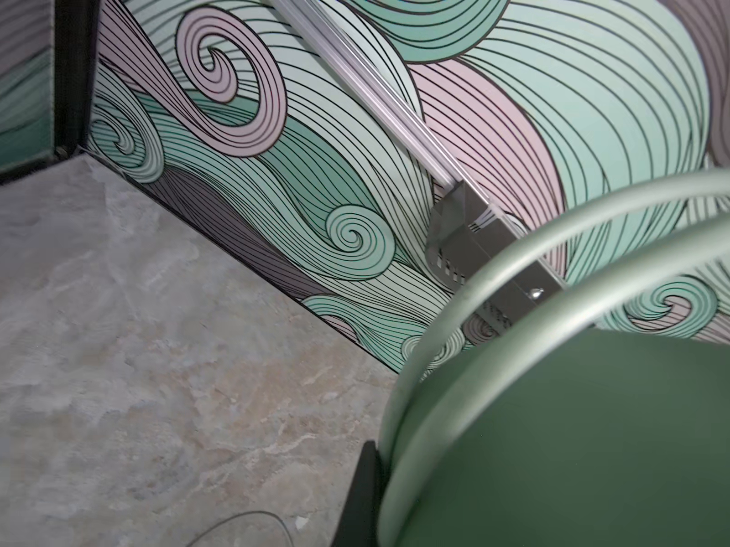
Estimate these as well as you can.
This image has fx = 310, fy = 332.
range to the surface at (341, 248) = 57.0 cm.
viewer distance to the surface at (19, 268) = 40.5 cm.
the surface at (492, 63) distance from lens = 35.5 cm.
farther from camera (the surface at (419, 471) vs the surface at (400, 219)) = The surface at (400, 219).
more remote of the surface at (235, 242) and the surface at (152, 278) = The surface at (235, 242).
